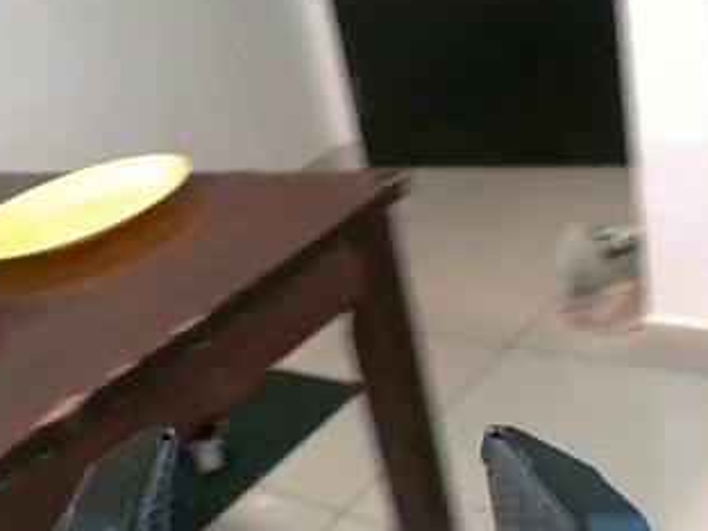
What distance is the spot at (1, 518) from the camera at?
16.8 inches
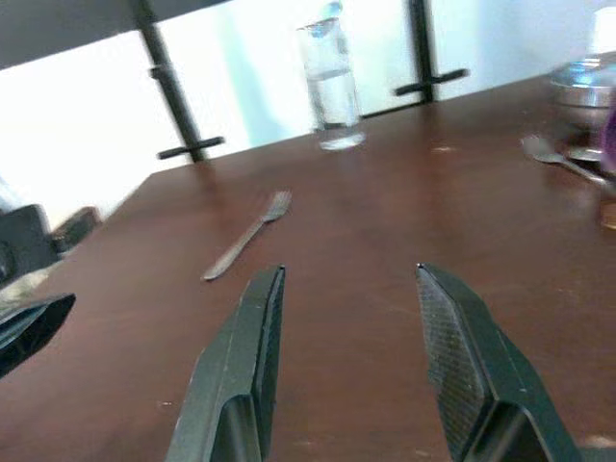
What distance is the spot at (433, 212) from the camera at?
15.6 inches
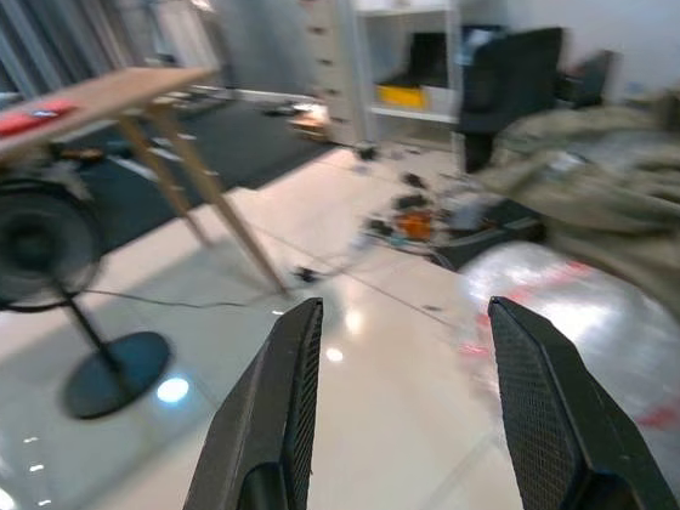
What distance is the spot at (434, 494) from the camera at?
35.1 inches
